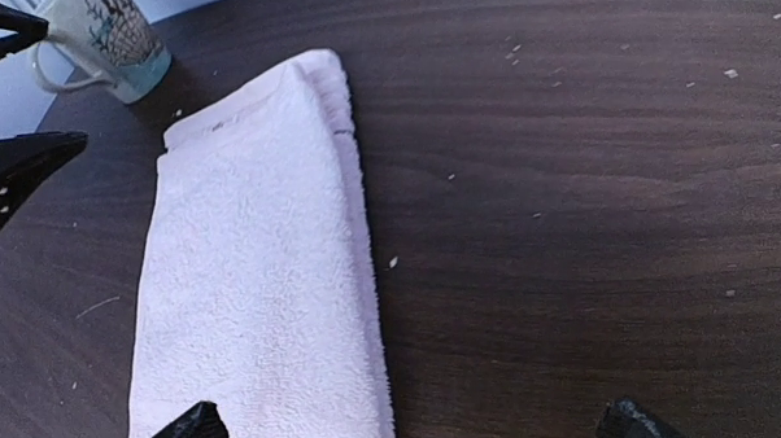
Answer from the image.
If the mug slid straight toward the gripper, which way would it move across this image, left or right?
Right.
In the camera image, if the gripper moves a little to the right, is it moving toward or away from the mug?
Away from.
In standard image coordinates, is the x value of the towel @ (258,312) greater than half the image width?
No.
